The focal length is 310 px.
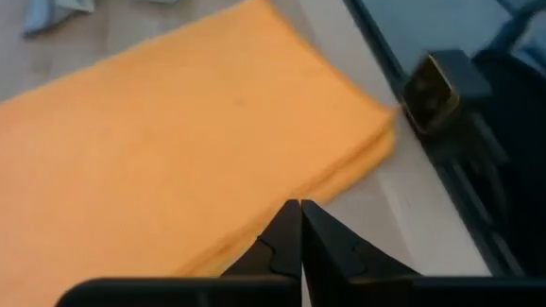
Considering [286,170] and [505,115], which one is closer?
[286,170]

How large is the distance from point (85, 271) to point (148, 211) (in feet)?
0.16

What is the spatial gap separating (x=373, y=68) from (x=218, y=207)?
0.18 meters

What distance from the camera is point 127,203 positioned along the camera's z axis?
0.664 ft

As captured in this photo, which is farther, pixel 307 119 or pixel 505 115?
pixel 505 115

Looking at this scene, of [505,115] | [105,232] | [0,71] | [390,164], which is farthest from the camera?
[505,115]

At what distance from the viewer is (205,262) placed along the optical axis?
18.5cm

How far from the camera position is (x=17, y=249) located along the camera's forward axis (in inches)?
7.31

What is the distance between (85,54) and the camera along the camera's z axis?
10.60 inches

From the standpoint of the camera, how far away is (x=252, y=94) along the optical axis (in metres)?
0.25

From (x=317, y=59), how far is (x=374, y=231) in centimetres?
15.6

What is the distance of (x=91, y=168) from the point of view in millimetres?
215

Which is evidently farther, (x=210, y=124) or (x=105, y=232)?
(x=210, y=124)

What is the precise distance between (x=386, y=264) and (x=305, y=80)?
0.705 ft

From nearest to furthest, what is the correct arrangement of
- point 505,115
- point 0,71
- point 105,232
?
point 105,232, point 0,71, point 505,115

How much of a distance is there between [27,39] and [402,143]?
33.8 centimetres

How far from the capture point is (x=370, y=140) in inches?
9.10

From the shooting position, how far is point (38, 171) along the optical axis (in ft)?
0.70

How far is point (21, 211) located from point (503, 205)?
0.32 m

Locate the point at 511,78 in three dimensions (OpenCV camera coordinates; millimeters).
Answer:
(396, -124, 507)

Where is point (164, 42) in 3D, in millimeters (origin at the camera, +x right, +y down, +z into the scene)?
(-98, -100, 279)

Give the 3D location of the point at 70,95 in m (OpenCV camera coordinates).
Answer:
(-0.164, -0.047, 0.246)

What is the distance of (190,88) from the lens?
0.25 meters
